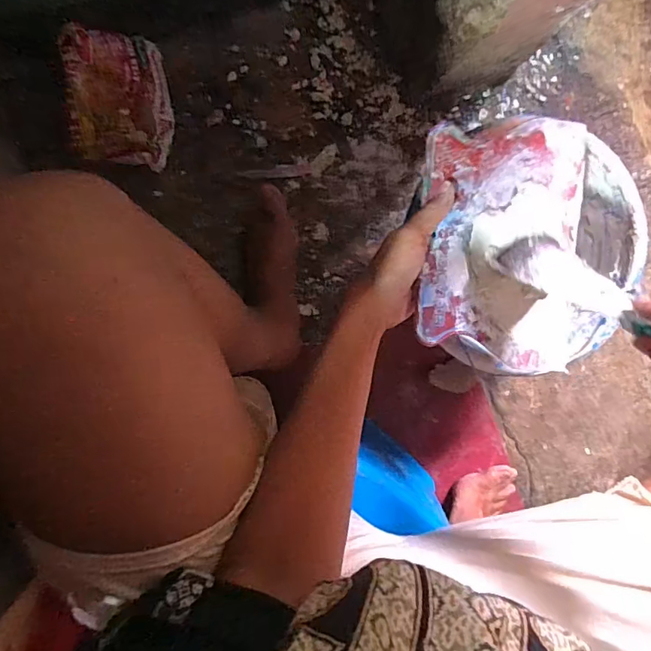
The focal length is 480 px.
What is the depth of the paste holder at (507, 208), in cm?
40.0
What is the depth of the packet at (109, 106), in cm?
53.2
